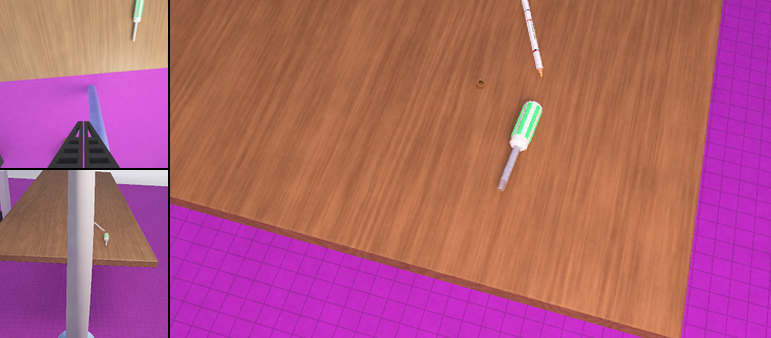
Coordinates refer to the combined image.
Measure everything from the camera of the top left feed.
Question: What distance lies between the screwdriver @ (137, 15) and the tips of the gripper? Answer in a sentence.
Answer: The distance from the fingertips to the screwdriver @ (137, 15) is 12.9 in.

